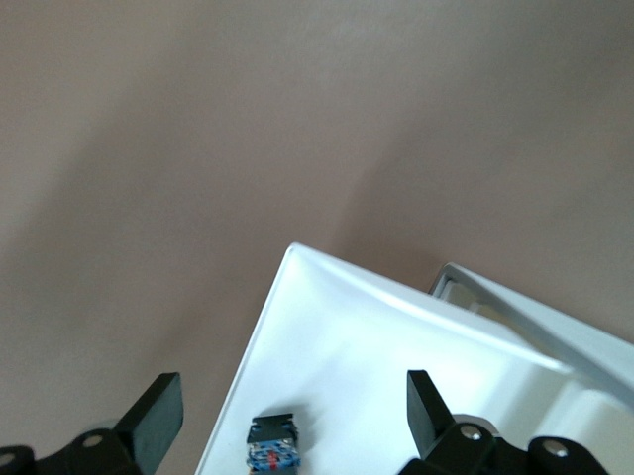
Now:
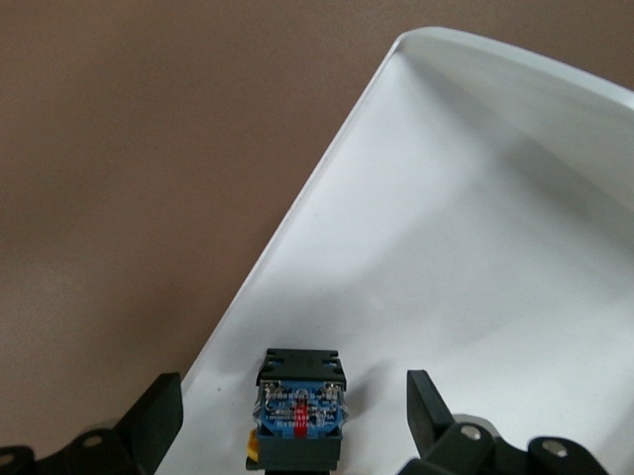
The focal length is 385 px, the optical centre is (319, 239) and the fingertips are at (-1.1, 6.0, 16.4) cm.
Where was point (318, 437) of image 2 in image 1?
[283, 468]
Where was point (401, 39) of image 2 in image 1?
[293, 245]
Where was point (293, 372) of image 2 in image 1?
[266, 434]
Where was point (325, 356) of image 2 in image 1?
[284, 419]
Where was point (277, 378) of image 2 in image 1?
[256, 440]
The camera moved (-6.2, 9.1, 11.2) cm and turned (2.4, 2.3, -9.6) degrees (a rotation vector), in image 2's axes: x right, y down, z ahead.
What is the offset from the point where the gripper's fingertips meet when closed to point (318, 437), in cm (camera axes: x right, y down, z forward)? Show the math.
Match in image 1: (283, 468)
Lens distortion: small
With the camera's turn undone = (283, 468) rotated by (-2.4, -2.3, 9.6) degrees = (226, 481)
Disparity in x = 226 − 318 = -92 px
Pixels from centre = 226 − 319 = -93 px
Depth = (focal length × move right − pixels from centre × move ahead) / disparity = (385 × (-6.2) − (-93) × 11.2) / (-92) = (-2387 − (-1041.6)) / (-92) = -1345.4 / (-92) = 14.6 cm
Right of the camera = (x − centre x) × depth / focal length = (318 − 319) × 14.6 / 385 = 0.0 cm
Down from the camera = (y − centre y) × depth / focal length = (437 − 239) × 14.6 / 385 = 7.5 cm
Offset = (right, down, depth) − fingertips = (0.0, 7.5, 14.6) − (-1.1, 6.0, 16.4) = (1.1, 1.5, -1.8) cm
Would closing now pinch that exact spot? maybe
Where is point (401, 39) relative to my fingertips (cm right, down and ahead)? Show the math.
Match in image 1: (293, 245)
Lens distortion: small
With the camera's turn undone = (293, 245) rotated by (-2.4, -2.3, 9.6) degrees = (275, 255)
Disparity in y = 255 − 39 = 216 px
Pixels from centre = 255 − 239 = 16 px
Depth = (focal length × move down − pixels from centre × move ahead) / disparity = (385 × 9.1 − 16 × 11.2) / 216 = (3503.5 − 179.2) / 216 = 3324.3 / 216 = 15.4 cm
Right of the camera = (x − centre x) × depth / focal length = (401 − 319) × 15.4 / 385 = 3.3 cm
Down from the camera = (y − centre y) × depth / focal length = (39 − 239) × 15.4 / 385 = -8.0 cm
Offset = (right, down, depth) − fingertips = (3.3, -8.0, 15.4) − (-1.1, 6.0, 16.4) = (4.4, -14.0, -1.0) cm
Would closing now pinch that exact spot? no
